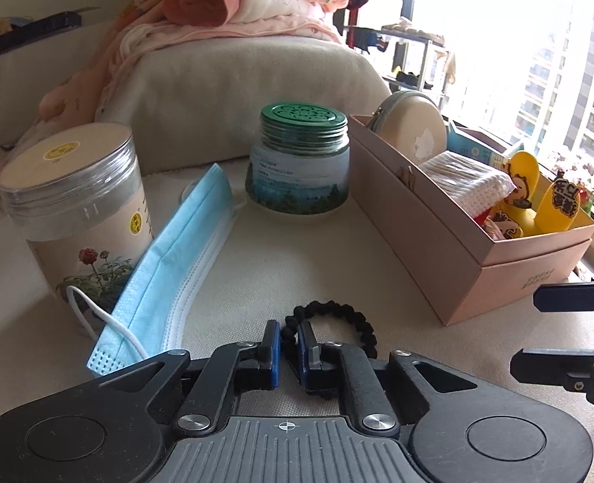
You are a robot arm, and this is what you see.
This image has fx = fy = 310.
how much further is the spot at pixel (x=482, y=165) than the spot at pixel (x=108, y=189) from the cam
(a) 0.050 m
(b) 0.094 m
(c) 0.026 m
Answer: (b)
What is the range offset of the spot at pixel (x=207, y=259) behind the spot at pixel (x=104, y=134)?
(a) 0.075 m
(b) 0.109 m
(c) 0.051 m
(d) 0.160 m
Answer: (a)
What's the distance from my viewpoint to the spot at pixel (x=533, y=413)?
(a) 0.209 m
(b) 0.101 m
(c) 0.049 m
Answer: (c)
